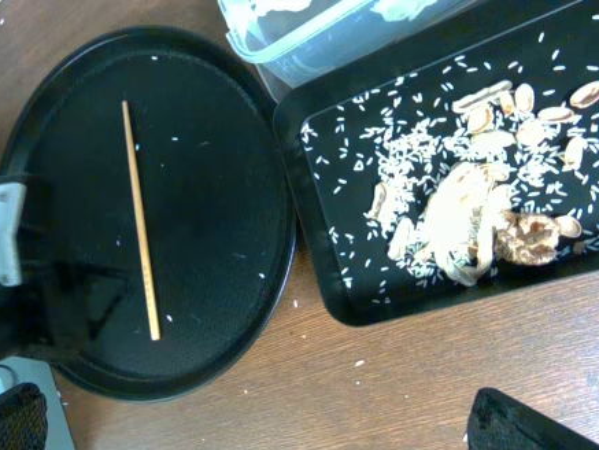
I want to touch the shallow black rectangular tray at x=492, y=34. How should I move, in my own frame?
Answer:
Should be 17.1 cm right, 7.8 cm up and 28.5 cm forward.
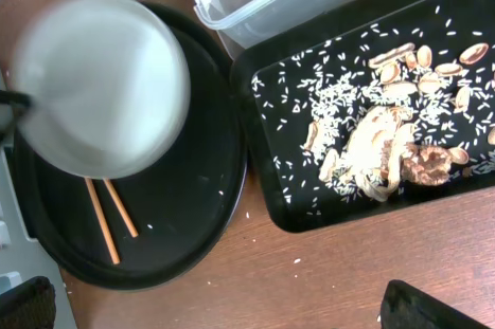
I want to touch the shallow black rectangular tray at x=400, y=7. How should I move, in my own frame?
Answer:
Should be 17.1 cm right, 7.8 cm up and 28.5 cm forward.
